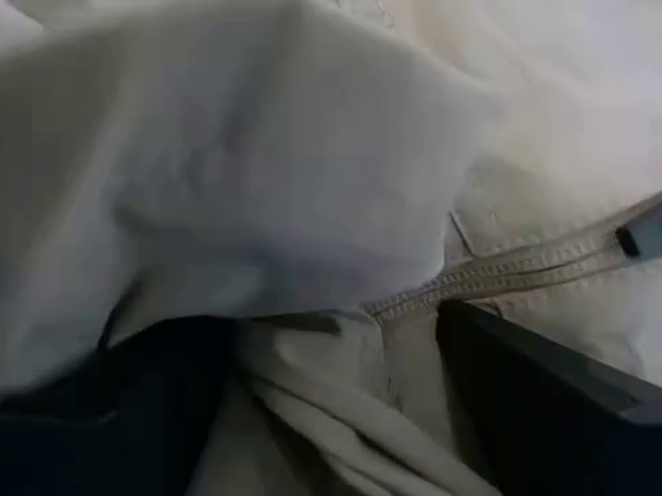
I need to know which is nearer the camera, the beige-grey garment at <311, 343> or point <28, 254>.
point <28, 254>
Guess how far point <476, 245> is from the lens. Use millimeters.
roughly 103 mm
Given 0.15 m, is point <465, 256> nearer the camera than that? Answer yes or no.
yes
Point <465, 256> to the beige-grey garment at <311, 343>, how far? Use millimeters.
roughly 40 mm
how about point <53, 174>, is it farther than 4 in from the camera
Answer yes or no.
no
